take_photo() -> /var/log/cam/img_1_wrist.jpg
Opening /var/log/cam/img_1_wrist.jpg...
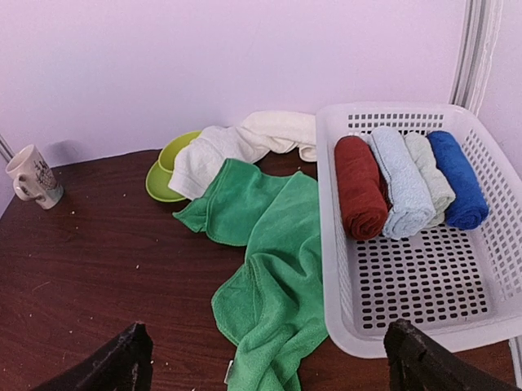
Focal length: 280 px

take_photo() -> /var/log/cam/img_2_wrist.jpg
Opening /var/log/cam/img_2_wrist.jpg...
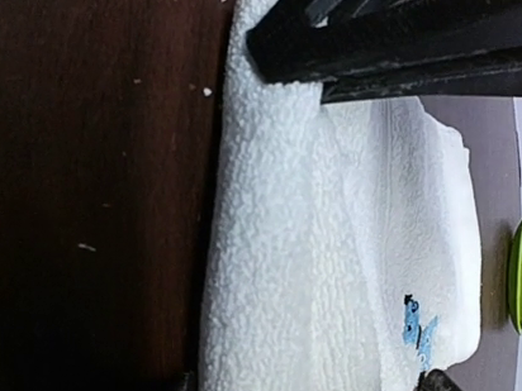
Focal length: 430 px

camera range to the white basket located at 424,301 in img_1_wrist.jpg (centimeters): 27.7
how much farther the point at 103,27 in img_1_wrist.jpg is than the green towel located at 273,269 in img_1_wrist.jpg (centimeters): 7.5
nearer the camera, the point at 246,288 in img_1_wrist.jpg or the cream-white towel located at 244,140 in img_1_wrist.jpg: point at 246,288 in img_1_wrist.jpg
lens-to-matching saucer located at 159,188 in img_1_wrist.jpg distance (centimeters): 47.8
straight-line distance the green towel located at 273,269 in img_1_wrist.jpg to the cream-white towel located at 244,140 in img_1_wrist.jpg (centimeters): 25.4
